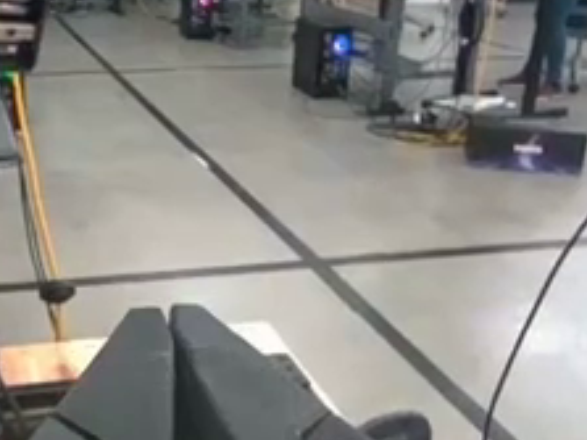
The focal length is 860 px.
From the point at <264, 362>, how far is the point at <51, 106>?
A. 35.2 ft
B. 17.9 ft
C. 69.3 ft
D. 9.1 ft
B
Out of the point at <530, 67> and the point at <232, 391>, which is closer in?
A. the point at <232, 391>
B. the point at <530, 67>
A
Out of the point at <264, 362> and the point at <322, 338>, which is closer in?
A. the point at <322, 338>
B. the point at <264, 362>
B
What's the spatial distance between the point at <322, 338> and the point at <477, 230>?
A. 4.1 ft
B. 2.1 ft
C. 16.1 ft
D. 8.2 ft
A
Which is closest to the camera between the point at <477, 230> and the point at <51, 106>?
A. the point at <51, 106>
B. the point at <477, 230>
B
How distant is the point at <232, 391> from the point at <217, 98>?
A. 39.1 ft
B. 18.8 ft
B
